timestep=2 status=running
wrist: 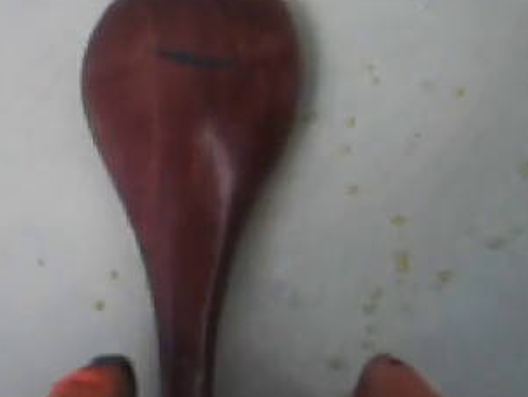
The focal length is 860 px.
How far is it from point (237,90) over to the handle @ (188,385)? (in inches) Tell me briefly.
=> About 1.9 in.
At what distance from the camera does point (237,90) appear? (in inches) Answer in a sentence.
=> I'd say 5.6 in.
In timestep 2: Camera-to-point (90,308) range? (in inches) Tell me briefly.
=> Around 5.5 in.
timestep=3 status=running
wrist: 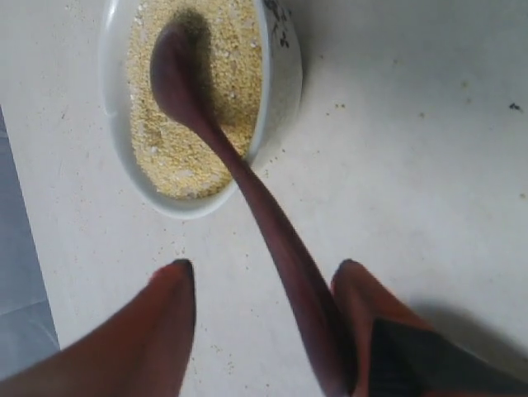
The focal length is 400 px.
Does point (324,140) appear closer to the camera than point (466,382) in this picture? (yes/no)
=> no
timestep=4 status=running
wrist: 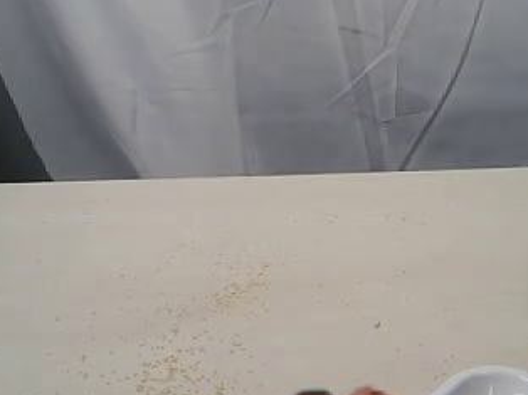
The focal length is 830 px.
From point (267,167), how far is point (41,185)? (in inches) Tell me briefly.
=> About 9.5 in apart.
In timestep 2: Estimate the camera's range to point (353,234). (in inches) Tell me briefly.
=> 5.8 in.
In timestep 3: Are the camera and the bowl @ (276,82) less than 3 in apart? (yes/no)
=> no
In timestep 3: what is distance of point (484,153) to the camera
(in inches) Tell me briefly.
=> Around 5.7 in.
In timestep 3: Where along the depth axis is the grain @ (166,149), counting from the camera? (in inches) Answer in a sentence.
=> I'd estimate 7.7 in.
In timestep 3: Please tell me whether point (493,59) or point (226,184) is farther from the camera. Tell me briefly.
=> Probably point (226,184).
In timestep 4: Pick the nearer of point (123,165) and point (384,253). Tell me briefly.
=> Point (384,253).
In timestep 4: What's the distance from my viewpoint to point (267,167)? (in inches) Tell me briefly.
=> Close to 33.4 in.
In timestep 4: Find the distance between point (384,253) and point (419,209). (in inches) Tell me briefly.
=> About 2.9 in.
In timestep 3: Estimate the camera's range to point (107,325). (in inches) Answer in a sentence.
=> It's about 3.2 in away.
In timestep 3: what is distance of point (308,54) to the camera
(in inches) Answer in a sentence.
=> That's 7.5 in.
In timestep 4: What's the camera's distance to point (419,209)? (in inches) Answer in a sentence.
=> The camera is 24.5 in from point (419,209).
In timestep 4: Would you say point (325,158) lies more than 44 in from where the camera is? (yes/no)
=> no
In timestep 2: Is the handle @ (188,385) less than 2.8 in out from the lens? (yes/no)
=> no
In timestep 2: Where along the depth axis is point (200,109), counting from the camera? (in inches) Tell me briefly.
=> Roughly 5.5 in from the viewpoint.
